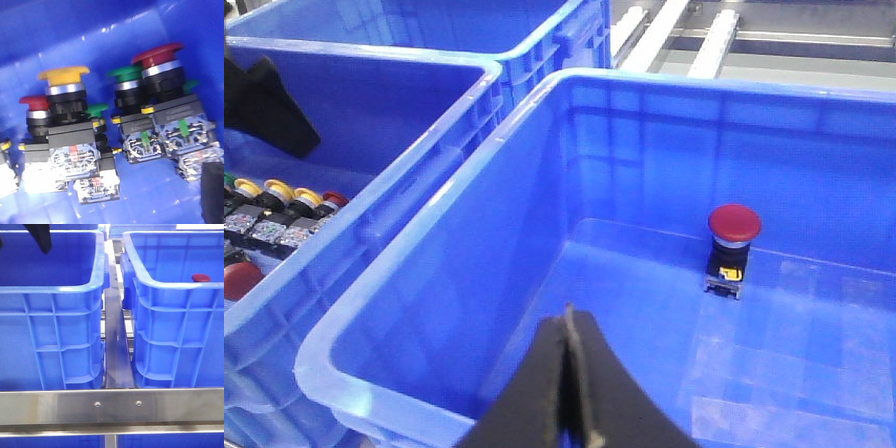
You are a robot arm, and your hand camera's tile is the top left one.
I need the length of the yellow button near (63, 73). Answer in cm. Roughly is fine. Answer in a sentence.
Measured along its longest side, the yellow button near (63, 73) is about 3 centimeters.

I'd like the distance from the camera to the yellow button near (63, 73). Answer in cm. Roughly is fine. Answer in a sentence.
The depth at the yellow button near (63, 73) is 21 centimeters.

